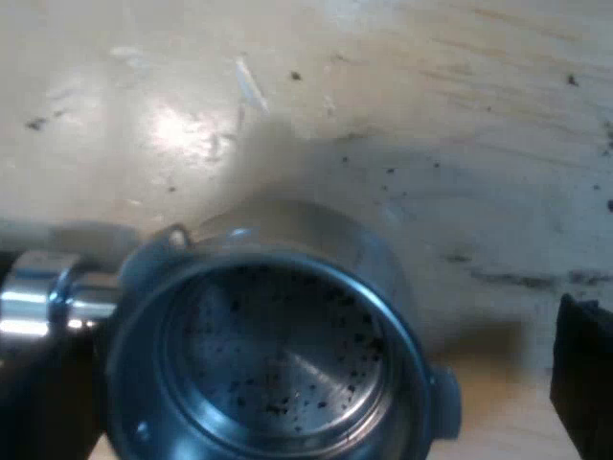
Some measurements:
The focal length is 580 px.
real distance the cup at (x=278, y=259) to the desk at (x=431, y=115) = 4.7 cm
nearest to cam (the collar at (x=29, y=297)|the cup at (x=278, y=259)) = The cup
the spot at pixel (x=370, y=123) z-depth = 12.0 cm
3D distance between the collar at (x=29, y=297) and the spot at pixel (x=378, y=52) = 8.6 cm
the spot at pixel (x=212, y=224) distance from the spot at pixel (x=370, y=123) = 4.0 cm
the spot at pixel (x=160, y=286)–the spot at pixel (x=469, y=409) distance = 8.2 cm
